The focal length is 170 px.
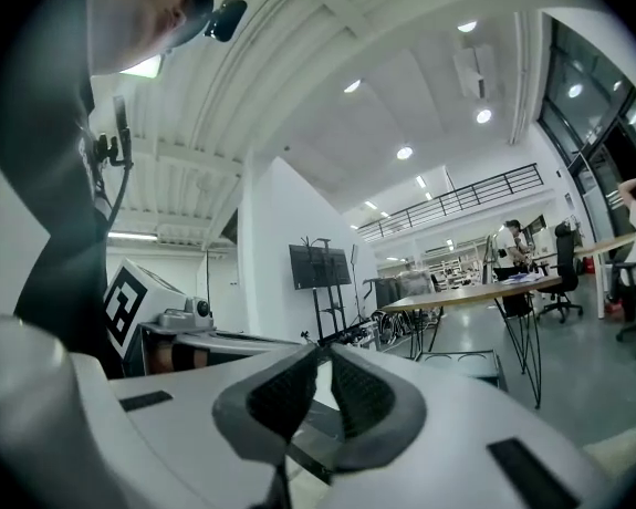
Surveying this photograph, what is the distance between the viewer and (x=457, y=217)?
4.463 meters

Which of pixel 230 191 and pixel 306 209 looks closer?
pixel 230 191

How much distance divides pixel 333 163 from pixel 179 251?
5.616 metres

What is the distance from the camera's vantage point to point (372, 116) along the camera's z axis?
3961mm

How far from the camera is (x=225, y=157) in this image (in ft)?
5.781

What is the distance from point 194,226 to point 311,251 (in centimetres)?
233.1

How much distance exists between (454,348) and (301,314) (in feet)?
7.090

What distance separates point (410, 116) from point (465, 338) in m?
5.854

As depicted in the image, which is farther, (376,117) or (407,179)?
(407,179)

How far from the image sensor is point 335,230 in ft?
12.368

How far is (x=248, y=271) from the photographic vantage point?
1.357 m

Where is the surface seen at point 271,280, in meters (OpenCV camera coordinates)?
(-0.389, 0.215, 1.365)

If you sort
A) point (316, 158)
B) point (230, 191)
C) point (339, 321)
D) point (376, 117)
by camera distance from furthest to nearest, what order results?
1. point (316, 158)
2. point (376, 117)
3. point (339, 321)
4. point (230, 191)

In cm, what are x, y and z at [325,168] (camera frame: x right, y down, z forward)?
(27.1, -323.7, 596.2)

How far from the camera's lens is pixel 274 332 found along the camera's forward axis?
1246 millimetres

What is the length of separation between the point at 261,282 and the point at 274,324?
358 millimetres

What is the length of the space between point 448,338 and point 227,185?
382.7cm

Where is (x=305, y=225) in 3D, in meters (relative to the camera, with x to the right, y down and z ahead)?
(-0.227, -0.545, 3.089)

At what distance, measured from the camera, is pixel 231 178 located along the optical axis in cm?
189.5

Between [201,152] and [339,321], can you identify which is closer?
[201,152]

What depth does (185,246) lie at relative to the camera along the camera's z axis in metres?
3.810

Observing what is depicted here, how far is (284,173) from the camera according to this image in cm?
310.5

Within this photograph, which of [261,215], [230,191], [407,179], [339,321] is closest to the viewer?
[261,215]
